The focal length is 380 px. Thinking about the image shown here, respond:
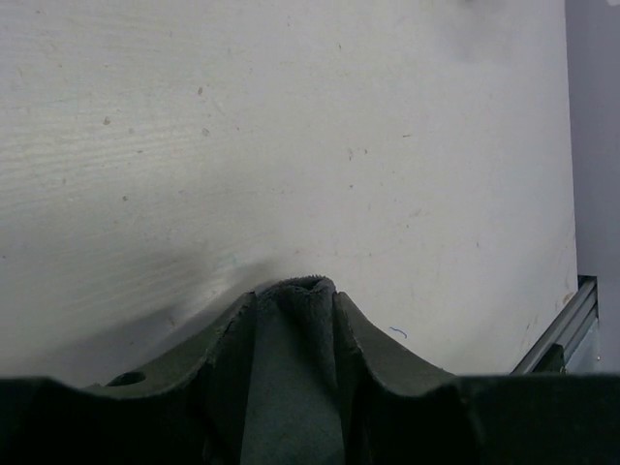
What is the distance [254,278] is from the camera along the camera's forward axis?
196 millimetres

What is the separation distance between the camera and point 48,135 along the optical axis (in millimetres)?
136

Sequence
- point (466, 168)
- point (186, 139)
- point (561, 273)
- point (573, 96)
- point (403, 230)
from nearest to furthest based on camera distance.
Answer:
point (186, 139) < point (403, 230) < point (466, 168) < point (561, 273) < point (573, 96)

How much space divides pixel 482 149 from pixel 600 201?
0.359 meters

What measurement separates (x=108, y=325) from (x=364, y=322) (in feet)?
0.351

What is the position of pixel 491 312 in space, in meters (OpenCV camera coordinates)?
(0.178, 0.078, 0.381)

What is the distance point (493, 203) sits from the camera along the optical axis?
0.377 m

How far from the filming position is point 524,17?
1.361 feet

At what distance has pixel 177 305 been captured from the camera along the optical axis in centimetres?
17.0

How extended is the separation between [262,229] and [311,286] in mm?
40

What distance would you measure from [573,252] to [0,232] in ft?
2.144

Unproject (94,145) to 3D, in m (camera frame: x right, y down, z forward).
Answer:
(-0.087, -0.035, 0.146)

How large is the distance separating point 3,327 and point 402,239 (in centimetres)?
22.9

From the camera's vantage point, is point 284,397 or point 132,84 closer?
point 132,84

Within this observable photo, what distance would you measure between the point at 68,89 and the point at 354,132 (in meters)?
0.155

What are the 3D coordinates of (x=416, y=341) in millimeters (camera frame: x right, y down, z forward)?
(78, 83, 294)

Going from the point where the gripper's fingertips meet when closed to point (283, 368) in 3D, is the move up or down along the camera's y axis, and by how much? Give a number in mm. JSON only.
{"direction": "down", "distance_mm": 43}

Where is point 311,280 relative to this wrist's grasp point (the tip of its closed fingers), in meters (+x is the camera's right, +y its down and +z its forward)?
(0.006, 0.000, 0.059)

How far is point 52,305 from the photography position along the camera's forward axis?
0.455ft

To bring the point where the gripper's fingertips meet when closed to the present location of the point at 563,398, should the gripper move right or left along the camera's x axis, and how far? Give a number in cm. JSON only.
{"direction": "right", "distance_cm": 3.0}

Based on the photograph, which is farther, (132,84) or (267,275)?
(267,275)

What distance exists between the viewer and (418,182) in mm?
289

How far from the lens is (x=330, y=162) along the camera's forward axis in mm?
229

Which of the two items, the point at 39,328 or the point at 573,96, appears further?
the point at 573,96

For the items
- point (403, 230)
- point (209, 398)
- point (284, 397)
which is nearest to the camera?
point (209, 398)

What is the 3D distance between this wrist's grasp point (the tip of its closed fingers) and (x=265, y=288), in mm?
56

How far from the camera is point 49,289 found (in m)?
0.138
